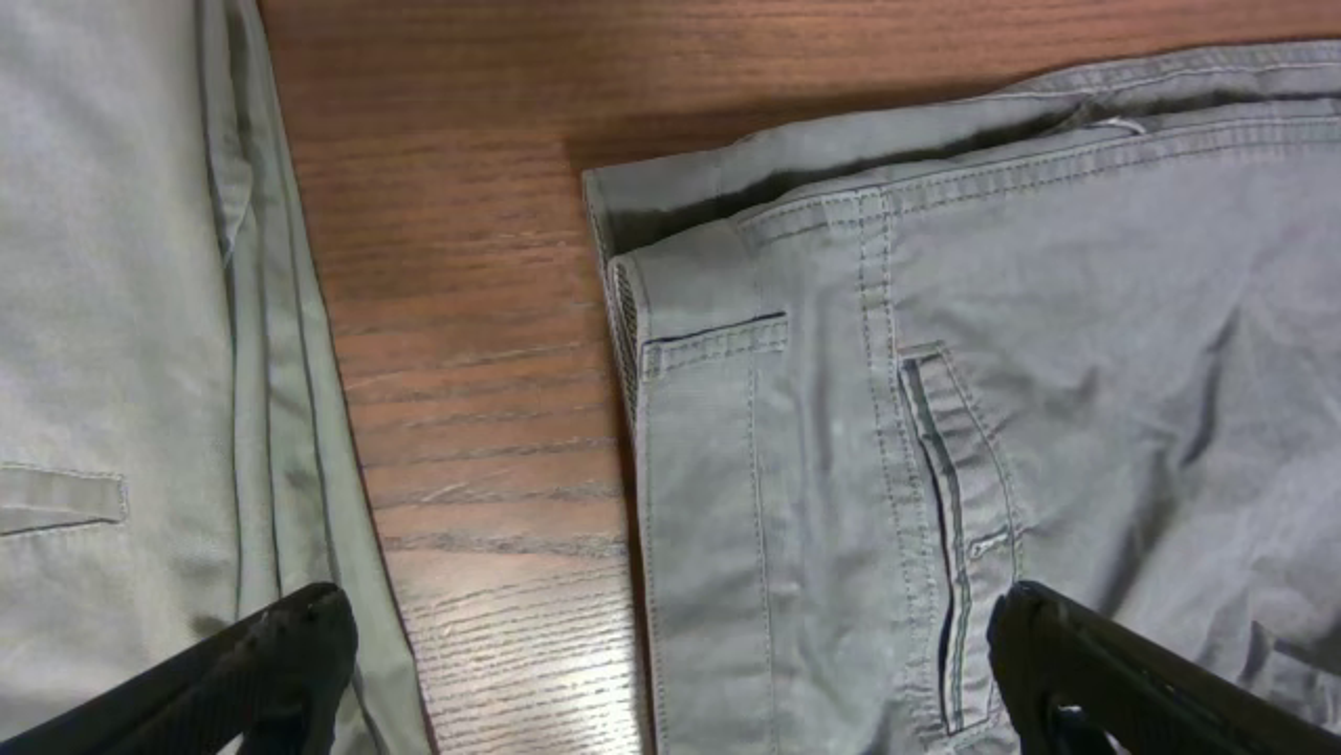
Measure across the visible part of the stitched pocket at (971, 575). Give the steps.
True size ≈ 12.8 cm
Opposite edges: (942, 348), (990, 716)
Apparent size = √((990 - 942)² + (716 - 348)²) = 371 px
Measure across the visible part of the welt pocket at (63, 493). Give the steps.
True size ≈ 1.5 cm
Opposite edges: (63, 470), (63, 529)
Apparent size = 529 - 470 = 59 px
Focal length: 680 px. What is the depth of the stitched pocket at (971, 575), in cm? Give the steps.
Distance = focal length × true size / apparent size = 680 × 12.8 / 371 = 23.5 cm
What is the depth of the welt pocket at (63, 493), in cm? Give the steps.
Distance = focal length × true size / apparent size = 680 × 1.5 / 59 = 17.3 cm
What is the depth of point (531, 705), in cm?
22.3
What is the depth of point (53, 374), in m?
0.164
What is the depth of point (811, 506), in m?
0.216
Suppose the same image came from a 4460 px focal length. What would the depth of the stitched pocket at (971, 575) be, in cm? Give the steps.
Distance = focal length × true size / apparent size = 4460 × 12.8 / 371 = 153.9 cm
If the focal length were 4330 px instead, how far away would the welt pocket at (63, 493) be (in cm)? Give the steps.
Distance = focal length × true size / apparent size = 4330 × 1.5 / 59 = 110.1 cm
